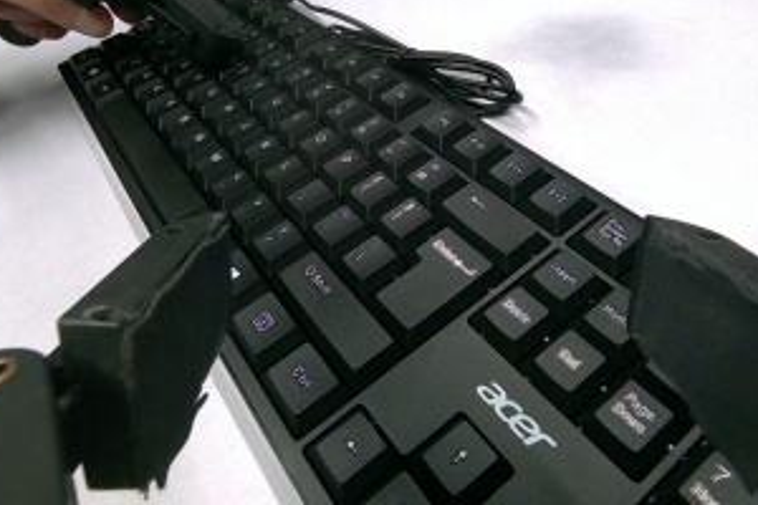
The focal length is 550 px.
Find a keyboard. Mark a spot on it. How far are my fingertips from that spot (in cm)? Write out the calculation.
Where the fingertips would meet: at (419, 234), depth ~ 11.2 cm
Keyboard: at (445, 380), depth ~ 14.8 cm
Forward = object depth - fingertip depth = 14.8 - 11.2 = 3.6 cm
Right of the fingertips ~ 1.0 cm
Down from the fingertips ~ 4.2 cm
Total distance = sqrt(forward**2 + right**2 + down**2) = sqrt(3.6**2 + 1.0**2 + 4.2**2) = 5.6 cm
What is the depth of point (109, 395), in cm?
6.4
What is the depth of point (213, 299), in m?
0.086
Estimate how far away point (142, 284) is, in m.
0.072
